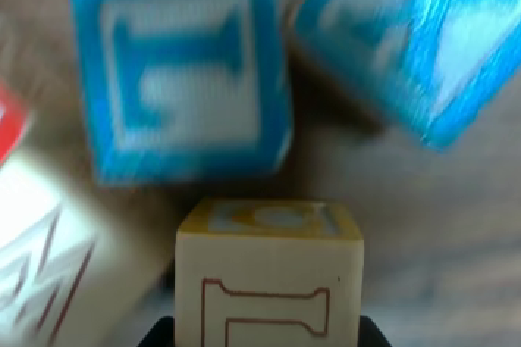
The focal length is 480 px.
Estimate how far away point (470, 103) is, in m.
0.068
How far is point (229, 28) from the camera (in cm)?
6.9
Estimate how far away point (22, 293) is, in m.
0.078
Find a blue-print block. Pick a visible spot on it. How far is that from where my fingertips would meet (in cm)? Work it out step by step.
Where the fingertips would meet: pixel (252, 345), depth ≈ 9.5 cm
Blue-print block: pixel (182, 50), depth ≈ 7.0 cm
Ahead = object depth - fingertip depth = 7.0 - 9.5 = -2.5 cm
Right of the fingertips ≈ -1.0 cm
Down from the fingertips ≈ -5.2 cm
Distance = √(ahead² + right² + down²) = √((-2.5)² + (-1.0)² + (-5.2)²) = 5.9 cm
